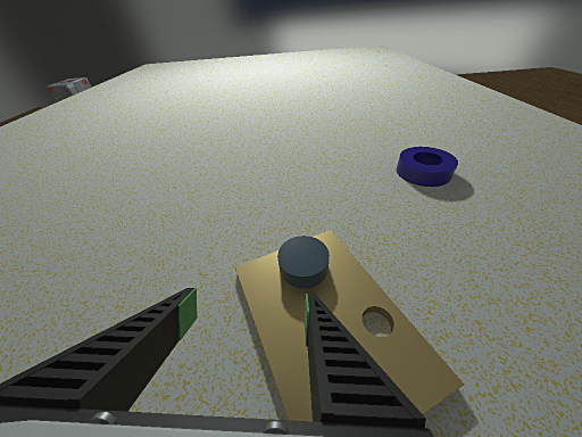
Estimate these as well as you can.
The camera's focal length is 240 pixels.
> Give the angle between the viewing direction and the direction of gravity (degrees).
~48°
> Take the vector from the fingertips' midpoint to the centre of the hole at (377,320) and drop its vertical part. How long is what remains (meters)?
~0.073 metres
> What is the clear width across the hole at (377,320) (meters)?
~0.020 metres
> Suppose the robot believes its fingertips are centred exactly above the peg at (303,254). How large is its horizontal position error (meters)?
~0.063 metres
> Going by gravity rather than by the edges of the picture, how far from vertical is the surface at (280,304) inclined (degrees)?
~90°
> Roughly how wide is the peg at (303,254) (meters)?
~0.039 metres
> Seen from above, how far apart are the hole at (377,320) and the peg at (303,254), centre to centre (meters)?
~0.064 metres
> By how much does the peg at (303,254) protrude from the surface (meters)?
~0.015 metres
